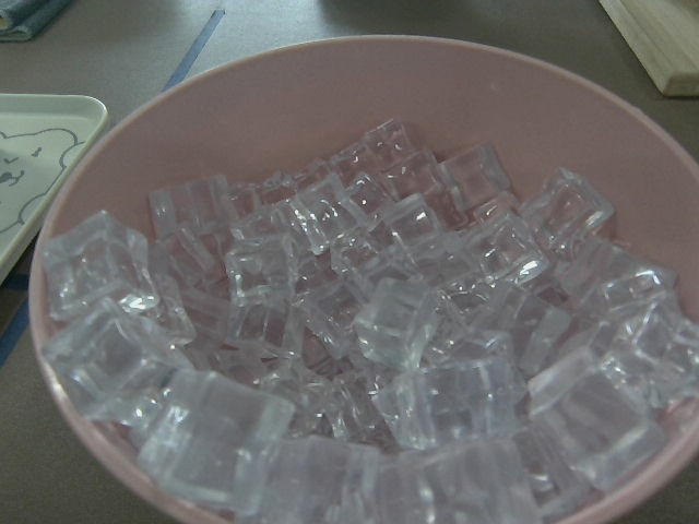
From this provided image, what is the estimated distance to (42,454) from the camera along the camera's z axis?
0.671 feet

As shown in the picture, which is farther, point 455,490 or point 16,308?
point 16,308

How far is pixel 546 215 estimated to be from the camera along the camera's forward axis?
0.206 m

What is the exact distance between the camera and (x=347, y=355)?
19.8 centimetres

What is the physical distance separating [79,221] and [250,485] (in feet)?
0.341

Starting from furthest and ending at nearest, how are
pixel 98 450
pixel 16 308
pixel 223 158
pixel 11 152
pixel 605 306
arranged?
pixel 11 152 → pixel 16 308 → pixel 223 158 → pixel 605 306 → pixel 98 450

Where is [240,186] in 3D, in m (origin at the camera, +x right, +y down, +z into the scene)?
(-0.048, -0.035, 0.222)

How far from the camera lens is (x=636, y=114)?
18.0cm

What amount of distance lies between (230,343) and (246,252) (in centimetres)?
3.6

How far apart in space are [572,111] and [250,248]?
0.452 feet

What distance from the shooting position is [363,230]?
0.706 feet

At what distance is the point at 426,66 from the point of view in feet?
0.731

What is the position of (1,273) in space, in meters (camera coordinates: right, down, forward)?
(-0.177, 0.004, 0.257)

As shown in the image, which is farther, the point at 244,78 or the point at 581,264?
the point at 244,78

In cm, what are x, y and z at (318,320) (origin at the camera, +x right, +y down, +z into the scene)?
(-1.2, 2.2, 19.9)

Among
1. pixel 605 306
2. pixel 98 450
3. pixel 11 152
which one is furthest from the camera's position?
pixel 11 152

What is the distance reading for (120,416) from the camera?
0.367 ft

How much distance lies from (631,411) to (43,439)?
0.216 metres

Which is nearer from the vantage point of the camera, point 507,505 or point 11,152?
point 507,505

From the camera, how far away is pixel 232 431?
112mm

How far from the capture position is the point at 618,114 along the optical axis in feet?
0.607

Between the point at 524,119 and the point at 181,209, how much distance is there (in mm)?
146

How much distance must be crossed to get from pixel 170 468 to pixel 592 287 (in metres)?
0.141
